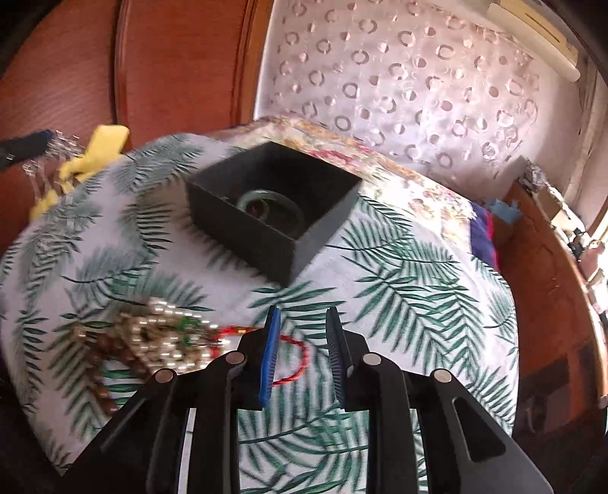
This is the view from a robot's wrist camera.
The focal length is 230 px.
the spot at <435, 234> camera depth - 29.1 centimetres
estimated depth of the spot at <294, 94> - 178.4 centimetres
the spot at <128, 273> camera depth - 17.5 centimetres
the spot at <189, 215> depth from viewpoint - 23.8 centimetres
distance camera to the spot at <388, 331> - 18.4 centimetres
range the spot at <388, 331> to the spot at <412, 122> - 195.9 centimetres
range to the spot at <412, 122> - 153.2 centimetres
